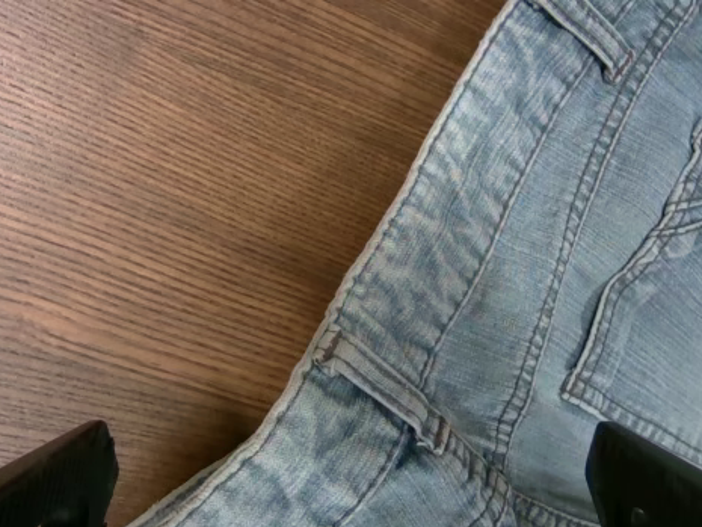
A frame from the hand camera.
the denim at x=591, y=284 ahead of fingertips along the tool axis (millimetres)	113
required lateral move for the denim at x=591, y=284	right
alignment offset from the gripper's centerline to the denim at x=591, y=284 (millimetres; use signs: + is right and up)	[100, -23]
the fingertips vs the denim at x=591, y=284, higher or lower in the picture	lower
